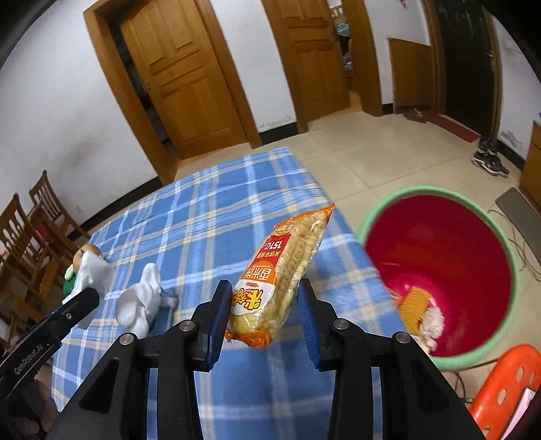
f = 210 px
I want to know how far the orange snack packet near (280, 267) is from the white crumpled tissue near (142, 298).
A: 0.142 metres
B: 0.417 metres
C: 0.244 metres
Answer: A: 0.142 metres
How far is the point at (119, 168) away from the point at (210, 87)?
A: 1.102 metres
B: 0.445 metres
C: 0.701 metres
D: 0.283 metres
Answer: A: 1.102 metres
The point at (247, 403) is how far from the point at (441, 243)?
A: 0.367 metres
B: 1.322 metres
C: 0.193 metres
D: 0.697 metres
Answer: A: 0.367 metres
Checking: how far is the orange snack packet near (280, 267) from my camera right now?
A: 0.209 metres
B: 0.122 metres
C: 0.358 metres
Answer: B: 0.122 metres
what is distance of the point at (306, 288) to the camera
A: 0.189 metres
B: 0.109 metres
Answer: B: 0.109 metres
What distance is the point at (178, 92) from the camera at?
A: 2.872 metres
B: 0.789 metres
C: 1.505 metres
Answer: C: 1.505 metres
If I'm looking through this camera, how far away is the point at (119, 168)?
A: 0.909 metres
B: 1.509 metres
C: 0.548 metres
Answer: B: 1.509 metres
